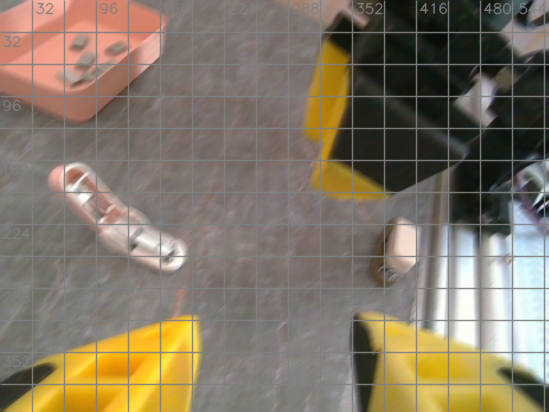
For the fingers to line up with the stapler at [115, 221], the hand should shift 5 inches left.
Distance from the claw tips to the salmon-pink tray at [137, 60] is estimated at 15 inches.
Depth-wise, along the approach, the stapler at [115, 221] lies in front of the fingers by 6 inches.
